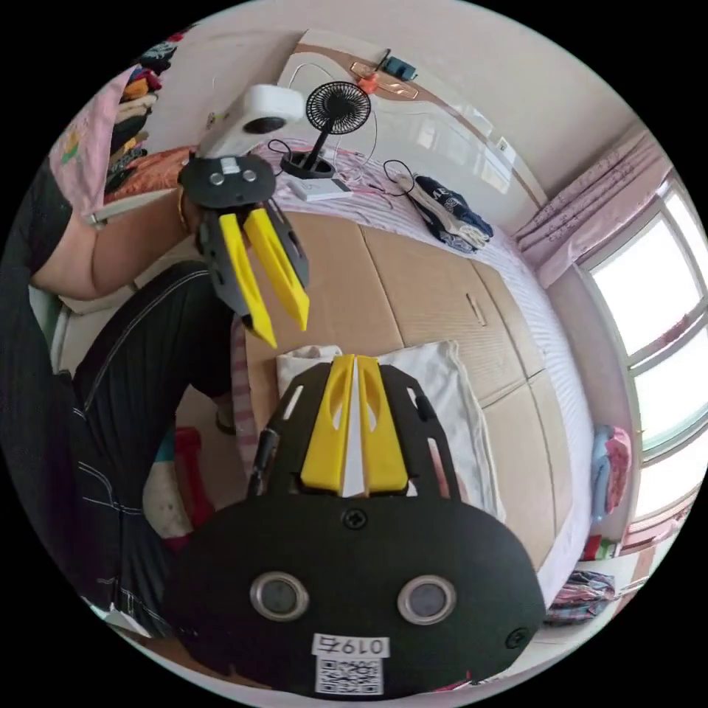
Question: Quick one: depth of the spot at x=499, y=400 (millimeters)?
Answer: ~539 mm

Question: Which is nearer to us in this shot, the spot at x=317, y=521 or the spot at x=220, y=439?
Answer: The spot at x=317, y=521

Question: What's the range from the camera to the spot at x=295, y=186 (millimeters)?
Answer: ~543 mm

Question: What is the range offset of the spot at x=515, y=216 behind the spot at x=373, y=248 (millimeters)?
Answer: ~876 mm

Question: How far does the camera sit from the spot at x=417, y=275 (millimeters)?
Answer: ~596 mm

